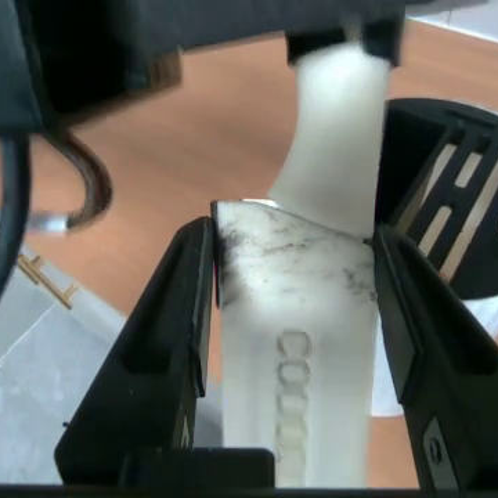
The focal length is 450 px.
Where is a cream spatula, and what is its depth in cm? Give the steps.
Pixel: (296, 277)
Opposite edges: (223, 253), (373, 260)
Size in pixels = sqrt((373 - 223)**2 + (260 - 253)**2) = 150 px
True size ~ 3.9 cm
Distance = focal length * true size / size in pixels = 450 * 3.9 / 150 = 11.7 cm
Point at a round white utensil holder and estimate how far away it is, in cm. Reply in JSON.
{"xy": [497, 206], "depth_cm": 22.7}
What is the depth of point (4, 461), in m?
1.111
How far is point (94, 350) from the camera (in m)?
1.249
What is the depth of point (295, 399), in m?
0.126
